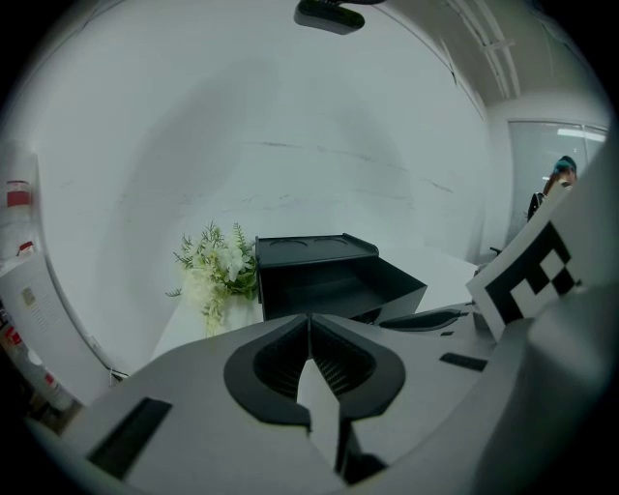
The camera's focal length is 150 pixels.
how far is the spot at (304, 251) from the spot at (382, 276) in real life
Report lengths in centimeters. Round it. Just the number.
16

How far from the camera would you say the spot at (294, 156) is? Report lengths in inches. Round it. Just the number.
13

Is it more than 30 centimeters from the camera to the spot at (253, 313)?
no

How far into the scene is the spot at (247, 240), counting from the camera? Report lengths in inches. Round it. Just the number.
14

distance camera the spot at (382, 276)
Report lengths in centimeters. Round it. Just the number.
27

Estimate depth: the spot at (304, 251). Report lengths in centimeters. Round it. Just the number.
28

